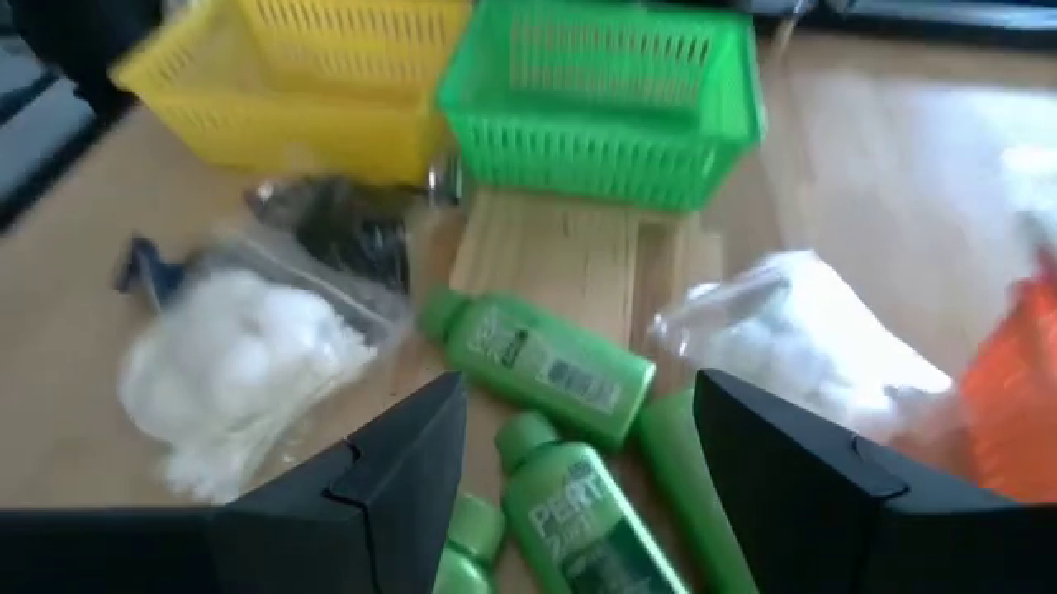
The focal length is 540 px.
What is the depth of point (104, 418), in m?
0.208
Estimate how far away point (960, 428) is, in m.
0.214
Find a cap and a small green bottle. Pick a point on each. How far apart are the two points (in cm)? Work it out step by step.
Cap: at (526, 434), depth ≈ 19.0 cm
Small green bottle: at (474, 528), depth ≈ 17.1 cm
Difference in the image plane ≈ 3.0 cm
Depth difference = 19.0 - 17.1 = 1.9 cm
Distance = √(difference in the image plane² + depth difference²) = √(3.0² + 1.9²) = 3.6 cm
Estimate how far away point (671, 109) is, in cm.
33.4
